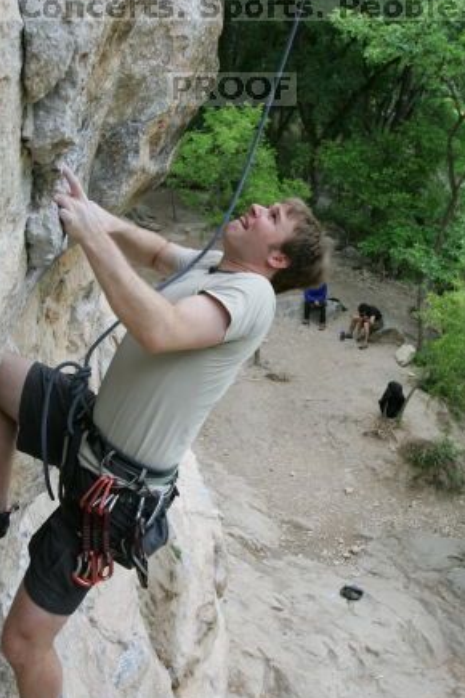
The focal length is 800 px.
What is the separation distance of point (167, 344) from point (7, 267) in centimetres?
57

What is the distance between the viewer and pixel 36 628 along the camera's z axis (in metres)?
2.85

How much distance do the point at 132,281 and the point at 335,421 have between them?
11.0 metres

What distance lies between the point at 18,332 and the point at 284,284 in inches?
54.8

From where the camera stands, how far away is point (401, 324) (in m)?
17.1

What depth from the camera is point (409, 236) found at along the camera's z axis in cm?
1595

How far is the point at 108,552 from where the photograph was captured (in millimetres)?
2889

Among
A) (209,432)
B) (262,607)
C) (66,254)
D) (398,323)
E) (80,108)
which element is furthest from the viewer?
(398,323)

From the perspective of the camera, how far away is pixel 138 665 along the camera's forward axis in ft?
14.9

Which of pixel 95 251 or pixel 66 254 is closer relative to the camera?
pixel 95 251

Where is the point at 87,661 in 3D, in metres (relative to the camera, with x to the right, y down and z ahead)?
(-0.73, 1.58, 4.04)

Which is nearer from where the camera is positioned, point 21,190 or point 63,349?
point 21,190

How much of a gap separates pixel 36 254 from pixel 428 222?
49.7 ft

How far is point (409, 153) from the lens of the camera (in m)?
17.3

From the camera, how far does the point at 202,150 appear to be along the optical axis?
514 inches

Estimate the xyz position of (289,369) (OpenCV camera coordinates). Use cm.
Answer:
(102, 38, 1439)

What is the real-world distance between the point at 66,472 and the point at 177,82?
225cm

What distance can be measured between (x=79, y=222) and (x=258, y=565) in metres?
7.86

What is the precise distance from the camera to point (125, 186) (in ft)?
13.7

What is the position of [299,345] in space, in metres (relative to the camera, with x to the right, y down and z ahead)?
(1.27, -0.06, 15.22)

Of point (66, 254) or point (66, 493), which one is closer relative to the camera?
point (66, 493)

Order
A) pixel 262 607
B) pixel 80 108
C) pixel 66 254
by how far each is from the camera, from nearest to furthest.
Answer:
pixel 80 108, pixel 66 254, pixel 262 607

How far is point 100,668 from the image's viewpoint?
13.6 ft
